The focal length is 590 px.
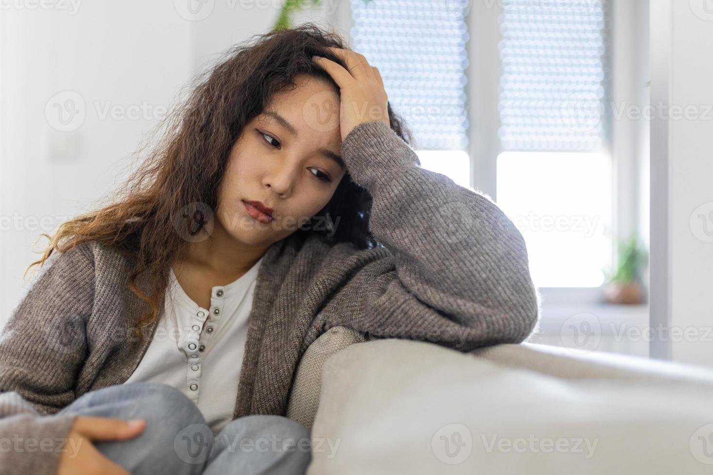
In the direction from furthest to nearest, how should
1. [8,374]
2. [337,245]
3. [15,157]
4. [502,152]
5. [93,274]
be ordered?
[502,152], [15,157], [337,245], [93,274], [8,374]

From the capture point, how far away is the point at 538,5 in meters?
2.81

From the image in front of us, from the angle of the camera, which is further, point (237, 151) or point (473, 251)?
point (237, 151)

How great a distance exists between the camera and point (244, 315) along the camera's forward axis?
1119 millimetres

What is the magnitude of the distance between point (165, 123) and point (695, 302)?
4.98ft

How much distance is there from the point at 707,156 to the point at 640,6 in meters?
1.98

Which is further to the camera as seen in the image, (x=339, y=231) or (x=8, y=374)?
(x=339, y=231)

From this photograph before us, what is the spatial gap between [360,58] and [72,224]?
63 cm

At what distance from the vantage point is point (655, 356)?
1213 mm

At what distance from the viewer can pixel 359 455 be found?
1.97ft

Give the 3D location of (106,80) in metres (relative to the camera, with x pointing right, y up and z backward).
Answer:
(-0.83, 0.52, -1.93)

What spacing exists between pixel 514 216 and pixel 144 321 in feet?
6.97

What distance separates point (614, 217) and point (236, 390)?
2388 millimetres

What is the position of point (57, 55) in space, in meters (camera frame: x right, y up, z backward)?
(-0.98, 0.60, -1.91)

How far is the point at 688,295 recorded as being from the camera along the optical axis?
1167 mm

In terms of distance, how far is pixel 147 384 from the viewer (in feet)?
2.33

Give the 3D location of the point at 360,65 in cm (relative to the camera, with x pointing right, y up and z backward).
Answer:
(1, 34, -116)

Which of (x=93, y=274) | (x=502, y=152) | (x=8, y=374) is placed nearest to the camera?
(x=8, y=374)

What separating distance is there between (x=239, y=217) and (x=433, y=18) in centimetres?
209

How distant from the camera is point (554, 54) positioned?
9.30 ft

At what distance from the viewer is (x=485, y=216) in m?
0.97

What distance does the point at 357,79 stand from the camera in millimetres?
1134

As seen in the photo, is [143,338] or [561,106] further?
[561,106]
